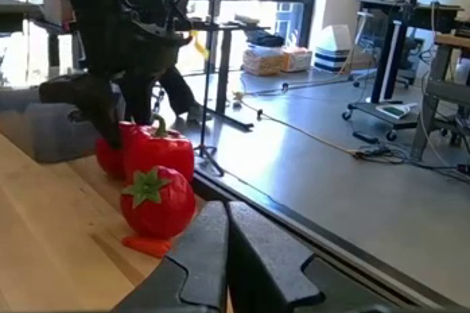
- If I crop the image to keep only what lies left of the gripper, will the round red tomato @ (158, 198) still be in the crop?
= yes
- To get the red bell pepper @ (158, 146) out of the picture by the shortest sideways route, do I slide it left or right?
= left
